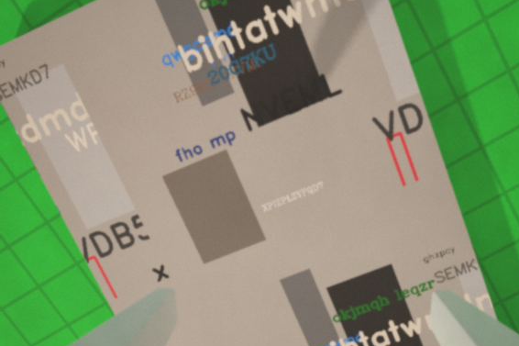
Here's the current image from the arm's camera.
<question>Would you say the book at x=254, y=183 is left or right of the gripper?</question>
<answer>left</answer>
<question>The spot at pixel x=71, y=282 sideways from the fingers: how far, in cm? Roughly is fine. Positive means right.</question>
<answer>-12</answer>
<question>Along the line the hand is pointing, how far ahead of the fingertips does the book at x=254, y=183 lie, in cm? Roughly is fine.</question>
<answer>5</answer>
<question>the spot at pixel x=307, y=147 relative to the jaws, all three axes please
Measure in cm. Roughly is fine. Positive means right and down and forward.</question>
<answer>[+0, -5, +5]</answer>
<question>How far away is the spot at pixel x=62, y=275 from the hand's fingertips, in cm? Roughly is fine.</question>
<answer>14</answer>
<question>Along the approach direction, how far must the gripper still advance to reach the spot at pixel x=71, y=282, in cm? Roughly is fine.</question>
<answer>6</answer>
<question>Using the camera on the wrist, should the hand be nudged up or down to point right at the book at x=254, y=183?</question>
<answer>up</answer>
